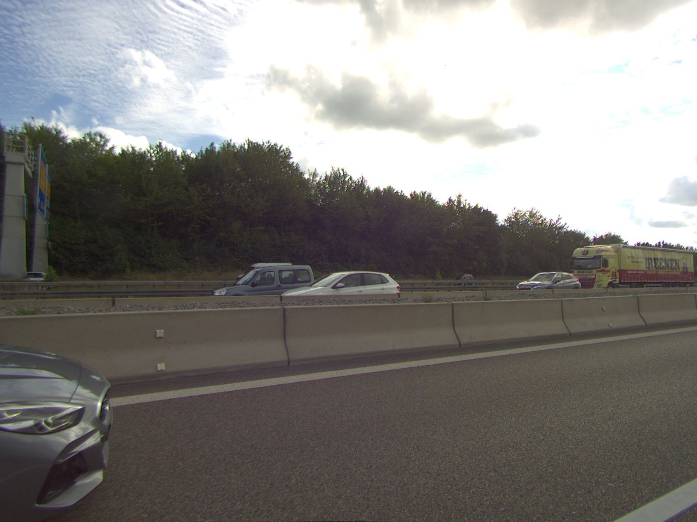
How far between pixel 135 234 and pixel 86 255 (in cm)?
506

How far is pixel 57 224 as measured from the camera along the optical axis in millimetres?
40861

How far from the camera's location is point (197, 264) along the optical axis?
45935 millimetres

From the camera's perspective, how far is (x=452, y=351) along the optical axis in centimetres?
722

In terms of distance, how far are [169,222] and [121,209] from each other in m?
5.00

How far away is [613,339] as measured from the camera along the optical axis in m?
8.97

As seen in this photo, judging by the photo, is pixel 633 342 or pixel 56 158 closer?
pixel 633 342

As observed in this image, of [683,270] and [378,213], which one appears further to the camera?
[378,213]

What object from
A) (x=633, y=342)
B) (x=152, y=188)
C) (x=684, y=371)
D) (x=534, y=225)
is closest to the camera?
(x=684, y=371)

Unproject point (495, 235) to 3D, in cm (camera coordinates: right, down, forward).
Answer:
(2466, -407, 7246)

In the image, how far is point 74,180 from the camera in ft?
138

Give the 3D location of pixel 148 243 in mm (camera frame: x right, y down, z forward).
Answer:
(-20836, -1727, 44197)

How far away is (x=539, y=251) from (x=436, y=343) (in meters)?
78.5

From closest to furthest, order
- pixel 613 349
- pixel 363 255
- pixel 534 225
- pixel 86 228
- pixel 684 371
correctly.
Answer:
pixel 684 371 → pixel 613 349 → pixel 86 228 → pixel 363 255 → pixel 534 225

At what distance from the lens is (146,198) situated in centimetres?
4322

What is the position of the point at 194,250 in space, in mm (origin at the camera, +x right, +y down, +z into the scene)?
(-17203, -1145, 47631)

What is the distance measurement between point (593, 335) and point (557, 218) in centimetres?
7888

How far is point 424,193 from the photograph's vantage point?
237ft

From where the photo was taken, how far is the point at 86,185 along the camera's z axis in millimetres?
43781

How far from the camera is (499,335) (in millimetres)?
8816

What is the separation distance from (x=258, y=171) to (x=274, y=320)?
157 feet

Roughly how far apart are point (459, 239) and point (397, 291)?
6012 cm

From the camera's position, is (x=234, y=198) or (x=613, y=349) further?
(x=234, y=198)
